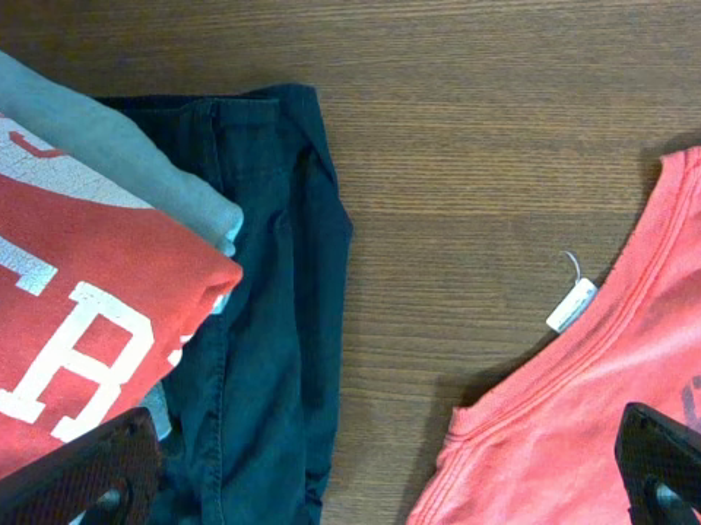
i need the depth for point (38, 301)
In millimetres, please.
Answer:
170 millimetres, roughly.
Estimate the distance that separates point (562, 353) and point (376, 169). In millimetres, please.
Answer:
Just about 143 millimetres.
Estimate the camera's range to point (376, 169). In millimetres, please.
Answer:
Depth: 267 millimetres.
